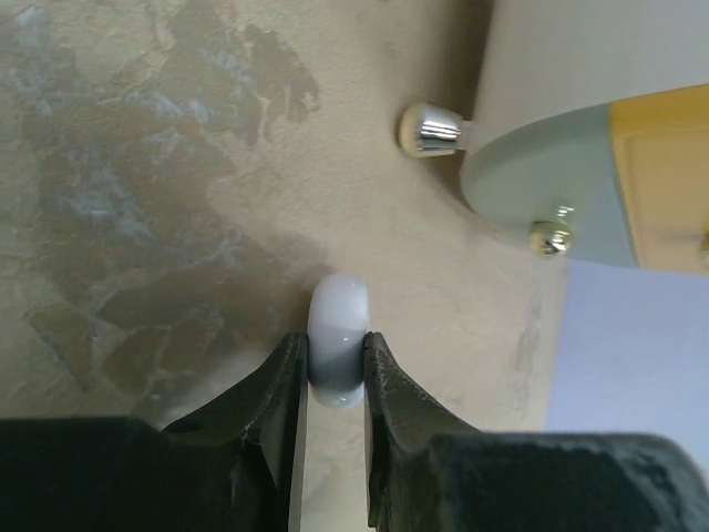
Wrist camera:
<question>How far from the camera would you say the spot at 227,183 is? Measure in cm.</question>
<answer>13.7 cm or so.</answer>
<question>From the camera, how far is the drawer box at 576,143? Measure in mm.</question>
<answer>It's 142 mm away.</answer>
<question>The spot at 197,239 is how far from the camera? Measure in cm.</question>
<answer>13.1 cm, roughly.</answer>
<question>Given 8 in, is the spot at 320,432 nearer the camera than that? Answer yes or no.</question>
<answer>Yes.</answer>
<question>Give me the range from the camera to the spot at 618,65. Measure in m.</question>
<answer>0.127 m or so.</answer>
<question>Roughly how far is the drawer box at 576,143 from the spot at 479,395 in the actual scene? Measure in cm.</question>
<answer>I get 25.2 cm.</answer>
